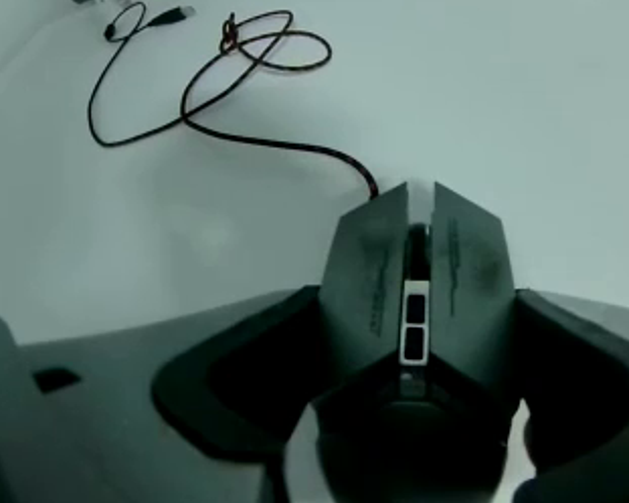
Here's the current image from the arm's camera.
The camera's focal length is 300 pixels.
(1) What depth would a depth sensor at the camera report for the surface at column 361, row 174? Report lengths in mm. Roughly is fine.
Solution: 148 mm
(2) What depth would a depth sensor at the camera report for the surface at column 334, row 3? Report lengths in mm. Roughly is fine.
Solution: 207 mm
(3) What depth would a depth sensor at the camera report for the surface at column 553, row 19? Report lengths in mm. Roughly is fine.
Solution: 132 mm
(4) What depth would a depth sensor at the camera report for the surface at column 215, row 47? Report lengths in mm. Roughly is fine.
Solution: 230 mm
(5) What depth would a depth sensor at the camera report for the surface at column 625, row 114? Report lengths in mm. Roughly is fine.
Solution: 101 mm
